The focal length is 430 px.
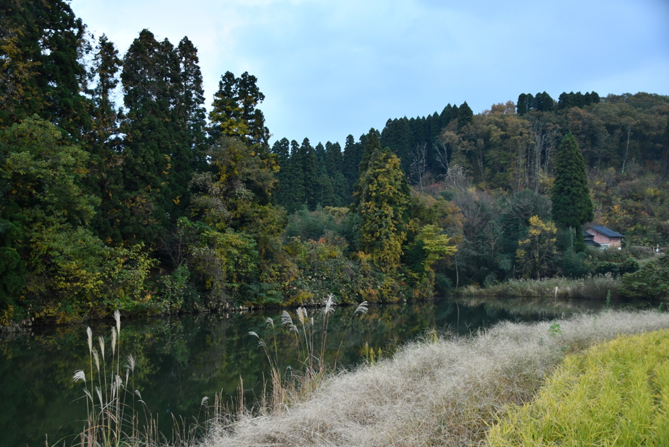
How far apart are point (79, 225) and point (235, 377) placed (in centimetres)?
931

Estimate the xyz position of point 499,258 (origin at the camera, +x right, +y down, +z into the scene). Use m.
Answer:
(11.38, 2.40, 30.11)

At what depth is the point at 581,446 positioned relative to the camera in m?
2.93

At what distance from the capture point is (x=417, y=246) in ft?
90.6

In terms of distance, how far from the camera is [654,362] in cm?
501

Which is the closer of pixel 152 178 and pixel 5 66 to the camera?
pixel 5 66

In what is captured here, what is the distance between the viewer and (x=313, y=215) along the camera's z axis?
3150cm

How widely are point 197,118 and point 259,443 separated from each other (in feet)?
75.9

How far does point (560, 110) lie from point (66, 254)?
52.2 metres

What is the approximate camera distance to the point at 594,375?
181 inches

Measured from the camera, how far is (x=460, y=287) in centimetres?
3069

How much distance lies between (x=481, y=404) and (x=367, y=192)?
23.0 meters

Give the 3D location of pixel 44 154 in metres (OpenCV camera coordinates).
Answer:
(-8.74, -2.07, 13.02)

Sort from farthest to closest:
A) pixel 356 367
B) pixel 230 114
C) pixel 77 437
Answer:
pixel 230 114
pixel 356 367
pixel 77 437

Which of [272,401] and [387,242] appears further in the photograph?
[387,242]

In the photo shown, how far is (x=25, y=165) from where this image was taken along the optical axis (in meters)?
12.2

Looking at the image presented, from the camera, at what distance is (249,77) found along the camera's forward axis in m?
23.6

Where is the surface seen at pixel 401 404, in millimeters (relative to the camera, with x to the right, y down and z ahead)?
(765, 2059, 4963)

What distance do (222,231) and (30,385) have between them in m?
12.5

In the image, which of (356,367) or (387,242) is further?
(387,242)

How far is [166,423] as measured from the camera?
18.9 feet

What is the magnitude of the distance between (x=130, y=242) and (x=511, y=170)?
39141 mm

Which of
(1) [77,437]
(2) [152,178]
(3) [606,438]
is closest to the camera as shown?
(3) [606,438]
